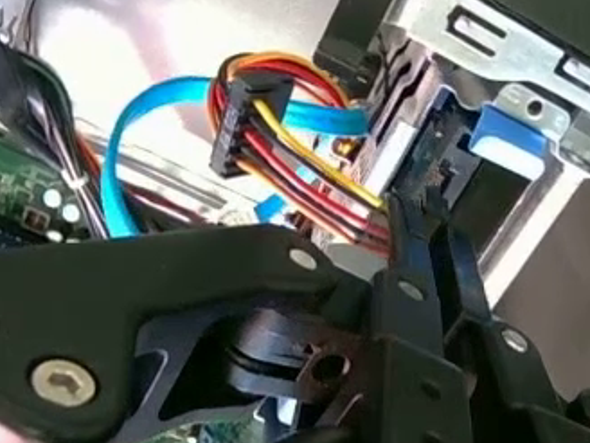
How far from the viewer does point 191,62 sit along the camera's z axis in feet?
1.049

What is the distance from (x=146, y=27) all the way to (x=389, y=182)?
0.178 meters

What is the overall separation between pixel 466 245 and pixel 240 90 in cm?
5.8

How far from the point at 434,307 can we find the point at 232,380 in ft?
0.116

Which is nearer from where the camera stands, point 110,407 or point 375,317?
point 110,407

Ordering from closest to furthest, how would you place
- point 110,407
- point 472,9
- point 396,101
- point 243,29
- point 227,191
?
point 110,407 → point 472,9 → point 396,101 → point 243,29 → point 227,191

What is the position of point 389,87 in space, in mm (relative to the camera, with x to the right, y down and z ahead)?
(30, -42, 228)

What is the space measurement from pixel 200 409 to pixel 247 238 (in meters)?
0.027

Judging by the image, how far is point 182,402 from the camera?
103mm

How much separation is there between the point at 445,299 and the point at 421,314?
0.83 inches

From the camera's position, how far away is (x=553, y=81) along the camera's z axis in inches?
5.59

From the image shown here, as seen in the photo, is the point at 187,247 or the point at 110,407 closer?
the point at 110,407

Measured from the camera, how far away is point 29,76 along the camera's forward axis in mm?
244

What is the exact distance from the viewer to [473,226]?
0.569 feet

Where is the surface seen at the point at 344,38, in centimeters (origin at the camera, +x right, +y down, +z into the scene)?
(1.0, -3.5, 14.2)

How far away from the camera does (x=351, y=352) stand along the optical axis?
4.31 inches

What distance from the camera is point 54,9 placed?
317 millimetres

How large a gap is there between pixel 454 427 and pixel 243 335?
0.036 m

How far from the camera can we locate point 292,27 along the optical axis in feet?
1.014

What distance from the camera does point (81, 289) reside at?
85 millimetres

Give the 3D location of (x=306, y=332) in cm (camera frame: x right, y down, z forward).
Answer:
(0.2, 1.7, 10.8)

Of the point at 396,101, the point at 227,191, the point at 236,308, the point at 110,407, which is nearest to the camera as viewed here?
the point at 110,407

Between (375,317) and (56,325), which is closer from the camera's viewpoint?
(56,325)
